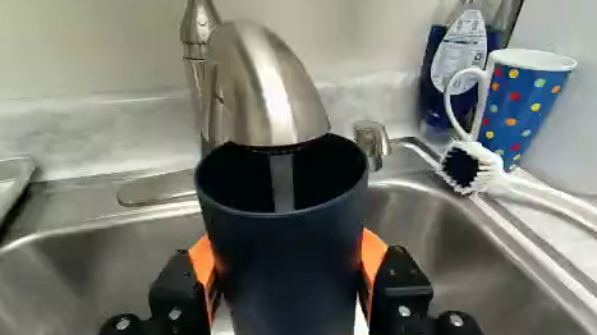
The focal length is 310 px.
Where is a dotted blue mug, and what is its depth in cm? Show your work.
Location: (523, 81)
Edge pixels: (463, 70), (543, 117)
Size in pixels = √((543 - 463)² + (117 - 70)²) = 93 px
True size ≈ 10.6 cm
Depth = focal length × true size / size in pixels = 310 × 10.6 / 93 = 35.3 cm
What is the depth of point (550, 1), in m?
0.369
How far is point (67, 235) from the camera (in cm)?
33.6
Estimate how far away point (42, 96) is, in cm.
39.1
